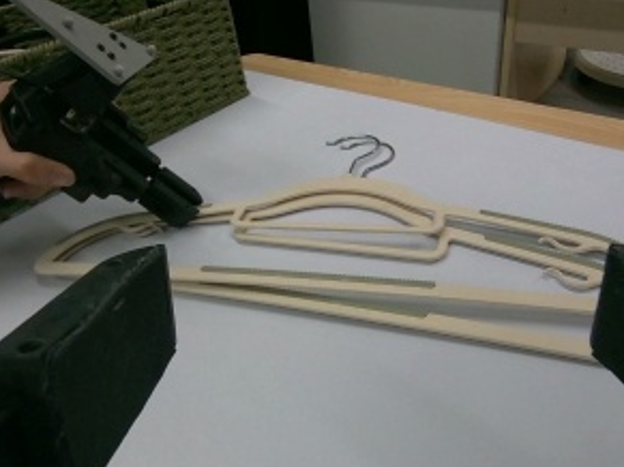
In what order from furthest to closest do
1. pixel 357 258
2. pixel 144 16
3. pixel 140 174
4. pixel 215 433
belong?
1. pixel 144 16
2. pixel 140 174
3. pixel 357 258
4. pixel 215 433

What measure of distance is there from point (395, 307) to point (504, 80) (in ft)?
4.591

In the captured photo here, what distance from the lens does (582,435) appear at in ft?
0.649

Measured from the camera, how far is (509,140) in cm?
39.8

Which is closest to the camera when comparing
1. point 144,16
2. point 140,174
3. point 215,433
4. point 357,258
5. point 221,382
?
point 215,433

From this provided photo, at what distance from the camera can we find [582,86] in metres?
1.742

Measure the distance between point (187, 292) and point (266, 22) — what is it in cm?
128.9

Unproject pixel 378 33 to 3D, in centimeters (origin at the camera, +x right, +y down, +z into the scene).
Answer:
(23.5, -70.4, 162.1)

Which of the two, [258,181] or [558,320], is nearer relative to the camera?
[558,320]

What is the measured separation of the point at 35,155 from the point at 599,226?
0.371 m

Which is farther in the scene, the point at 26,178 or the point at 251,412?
the point at 26,178

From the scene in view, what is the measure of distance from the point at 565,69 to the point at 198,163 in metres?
1.923

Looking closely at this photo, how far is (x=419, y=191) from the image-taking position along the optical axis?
36.0 cm

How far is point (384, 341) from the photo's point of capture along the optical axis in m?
0.256

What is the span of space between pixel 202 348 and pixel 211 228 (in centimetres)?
11.8

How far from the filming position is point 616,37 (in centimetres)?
119.7

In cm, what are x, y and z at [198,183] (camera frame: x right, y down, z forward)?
(-10.0, -4.5, 42.2)

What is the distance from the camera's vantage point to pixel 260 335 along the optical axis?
0.275 m

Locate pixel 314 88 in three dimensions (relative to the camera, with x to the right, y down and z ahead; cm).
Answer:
(0.3, -17.1, 55.1)

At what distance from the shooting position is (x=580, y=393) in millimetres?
213

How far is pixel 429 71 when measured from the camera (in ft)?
5.179

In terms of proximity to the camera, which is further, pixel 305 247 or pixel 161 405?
pixel 305 247

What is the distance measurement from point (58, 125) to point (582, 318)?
332 millimetres
